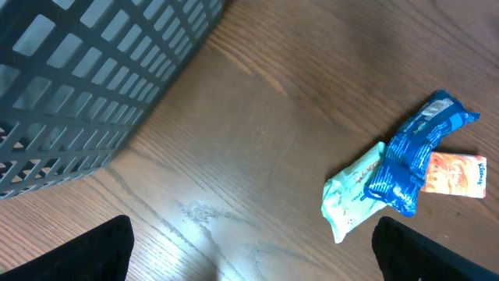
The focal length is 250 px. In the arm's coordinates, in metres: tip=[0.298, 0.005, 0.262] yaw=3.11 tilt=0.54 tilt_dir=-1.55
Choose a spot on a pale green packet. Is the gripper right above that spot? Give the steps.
Pale green packet: at (347, 208)
Going straight down, the gripper lands at: (255, 180)
Gap right in the picture ≈ 0.119 m
Gap up in the picture ≈ -0.031 m
Picture right, in the arm's axes = (cos(yaw), sin(yaw)) = (cos(3.11), sin(3.11)) = (-1.000, 0.032)
Picture up, in the arm's axes = (-sin(yaw), cos(yaw)) = (-0.032, -1.000)
Move = gap right · picture right + gap up · picture up = 0.119 · (-1.000, 0.032) + (-0.031) · (-0.032, -1.000) = (-0.118, 0.035) m
Target = tip + move = (0.298, 0.005) + (-0.118, 0.035) = (0.180, 0.040) m
Length of the move = √((-0.118)² + 0.035²) = 0.123 m
Lined up (within 0.02 m)? 0.123 ≥ 0.02, so no
